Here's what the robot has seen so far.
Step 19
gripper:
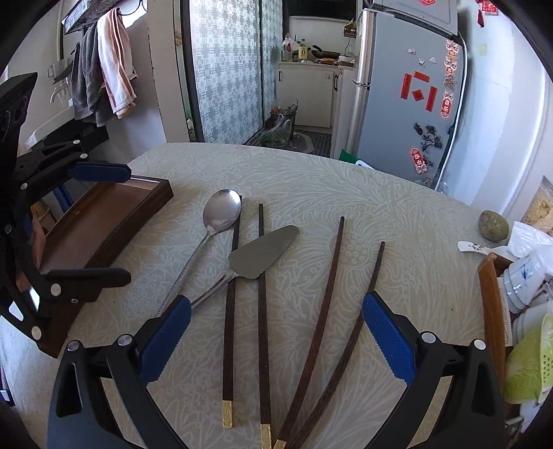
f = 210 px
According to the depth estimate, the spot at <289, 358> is 0.14 m from the camera.
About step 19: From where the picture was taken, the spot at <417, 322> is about 0.15 m away.
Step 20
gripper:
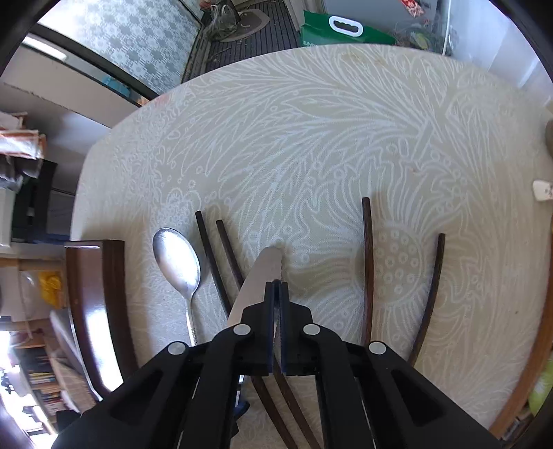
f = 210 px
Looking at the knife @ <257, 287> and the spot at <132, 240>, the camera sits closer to the knife @ <257, 287>.
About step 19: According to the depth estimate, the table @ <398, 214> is 0.25 m from the camera.
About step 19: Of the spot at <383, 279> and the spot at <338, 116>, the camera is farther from the spot at <338, 116>.
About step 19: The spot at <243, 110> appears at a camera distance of 1.30 m.
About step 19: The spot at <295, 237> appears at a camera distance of 0.22 m.
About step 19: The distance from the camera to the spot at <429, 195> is 0.29 m.
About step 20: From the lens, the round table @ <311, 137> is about 0.14 m away.
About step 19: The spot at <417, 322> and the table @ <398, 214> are 0.15 m apart.
